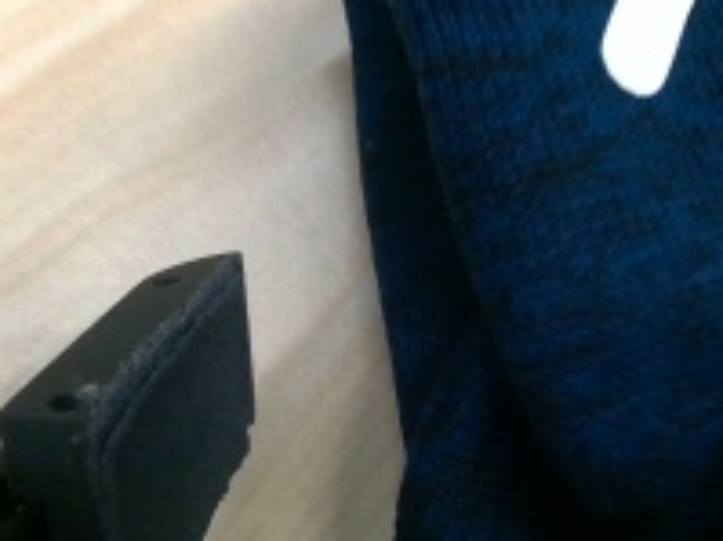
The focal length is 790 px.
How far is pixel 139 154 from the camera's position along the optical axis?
13.0 centimetres

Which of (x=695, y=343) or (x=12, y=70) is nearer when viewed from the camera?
(x=695, y=343)

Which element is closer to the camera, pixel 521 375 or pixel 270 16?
pixel 521 375

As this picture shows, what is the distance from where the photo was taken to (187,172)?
5.09 inches

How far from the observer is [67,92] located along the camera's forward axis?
0.13 metres

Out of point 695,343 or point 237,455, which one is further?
point 237,455

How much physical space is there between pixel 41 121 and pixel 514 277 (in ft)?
0.28

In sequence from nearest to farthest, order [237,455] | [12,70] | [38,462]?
[38,462] < [237,455] < [12,70]

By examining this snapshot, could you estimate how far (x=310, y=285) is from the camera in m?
0.12

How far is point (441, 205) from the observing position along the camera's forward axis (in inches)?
3.91

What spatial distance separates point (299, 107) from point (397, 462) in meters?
0.06

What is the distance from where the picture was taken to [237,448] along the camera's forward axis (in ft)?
0.36

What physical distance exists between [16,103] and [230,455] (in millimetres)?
70

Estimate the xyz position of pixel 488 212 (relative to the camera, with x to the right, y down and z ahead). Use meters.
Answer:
(0.014, -0.006, 0.085)

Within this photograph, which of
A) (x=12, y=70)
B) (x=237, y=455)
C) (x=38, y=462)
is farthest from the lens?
(x=12, y=70)

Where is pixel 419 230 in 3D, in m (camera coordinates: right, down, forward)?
(0.008, -0.005, 0.101)

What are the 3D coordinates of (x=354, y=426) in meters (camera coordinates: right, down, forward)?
(-0.001, 0.023, 0.118)

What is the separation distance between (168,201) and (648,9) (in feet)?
0.25

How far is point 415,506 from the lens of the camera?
0.09 m

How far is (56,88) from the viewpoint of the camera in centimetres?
13.3

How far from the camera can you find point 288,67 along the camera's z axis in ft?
0.45

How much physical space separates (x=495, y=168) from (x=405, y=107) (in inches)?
0.93

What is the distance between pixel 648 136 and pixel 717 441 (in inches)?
1.37
